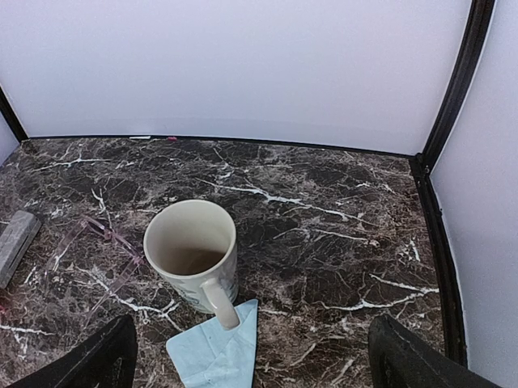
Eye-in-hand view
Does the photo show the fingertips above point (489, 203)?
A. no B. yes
A

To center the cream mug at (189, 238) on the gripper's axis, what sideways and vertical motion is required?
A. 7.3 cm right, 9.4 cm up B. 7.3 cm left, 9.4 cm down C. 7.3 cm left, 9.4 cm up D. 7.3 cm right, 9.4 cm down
B

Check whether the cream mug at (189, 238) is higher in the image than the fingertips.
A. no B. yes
B

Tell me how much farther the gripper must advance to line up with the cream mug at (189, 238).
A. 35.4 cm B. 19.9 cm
B

